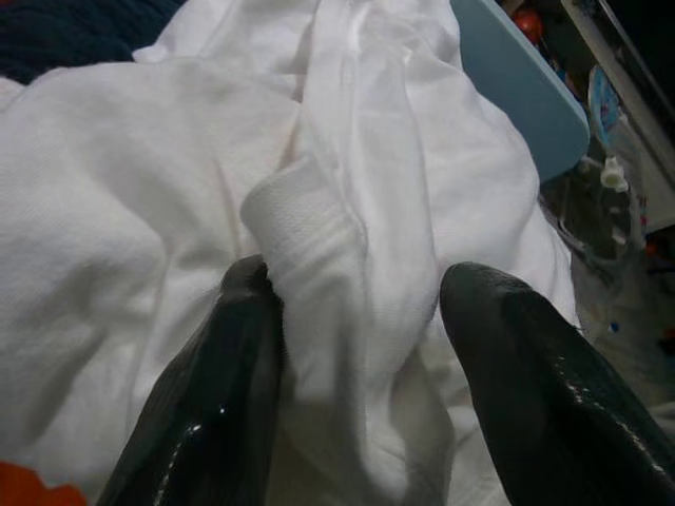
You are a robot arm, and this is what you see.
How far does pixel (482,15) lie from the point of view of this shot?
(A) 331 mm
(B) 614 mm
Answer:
A
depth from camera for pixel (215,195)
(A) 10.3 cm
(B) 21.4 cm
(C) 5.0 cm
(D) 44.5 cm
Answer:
A
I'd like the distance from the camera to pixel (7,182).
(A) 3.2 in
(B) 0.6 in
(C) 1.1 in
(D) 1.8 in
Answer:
A
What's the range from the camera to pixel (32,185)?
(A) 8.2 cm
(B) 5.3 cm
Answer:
A
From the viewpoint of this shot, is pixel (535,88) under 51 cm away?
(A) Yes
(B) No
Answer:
A
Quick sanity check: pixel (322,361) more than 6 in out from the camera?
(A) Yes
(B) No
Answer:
B
